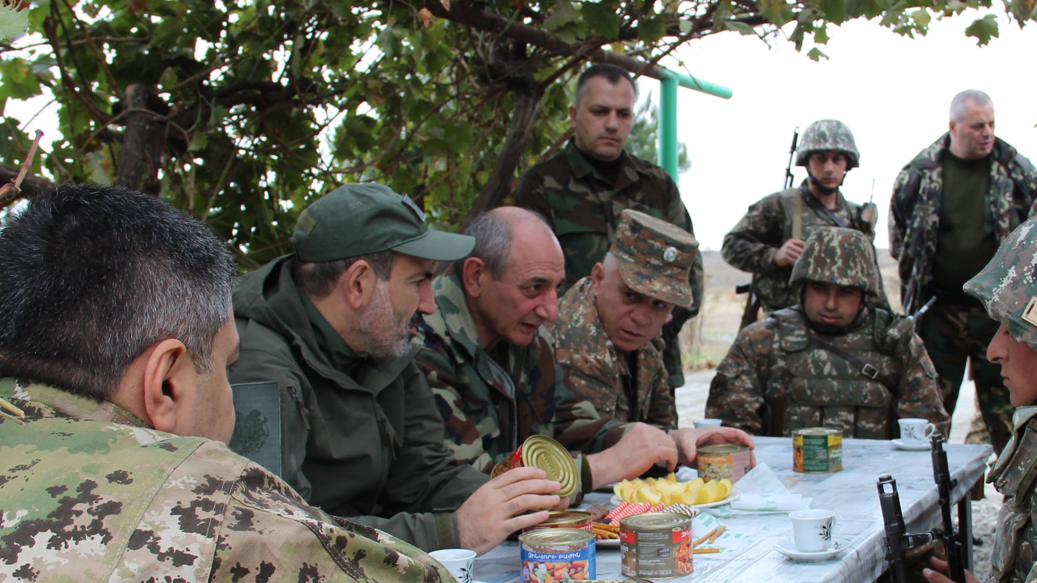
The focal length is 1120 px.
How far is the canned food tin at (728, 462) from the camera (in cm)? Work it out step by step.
Endpoints: (696, 462), (752, 462)
True size ~ 17.1 cm
Size in pixels = 752 - 696 = 56 px
Distance = focal length * true size / size in pixels = 1120 * 17.1 / 56 = 342.0 cm
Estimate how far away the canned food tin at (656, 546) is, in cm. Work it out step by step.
Endpoints: (673, 505), (673, 577)
True size ~ 15.7 cm
Size in pixels = 577 - 505 = 72 px
Distance = focal length * true size / size in pixels = 1120 * 15.7 / 72 = 244.2 cm
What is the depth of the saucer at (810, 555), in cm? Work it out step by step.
Endpoints: (775, 549), (844, 551)
True size ~ 15.9 cm
Size in pixels = sqrt((844 - 775)**2 + (551 - 549)**2) = 69 px
Distance = focal length * true size / size in pixels = 1120 * 15.9 / 69 = 258.1 cm
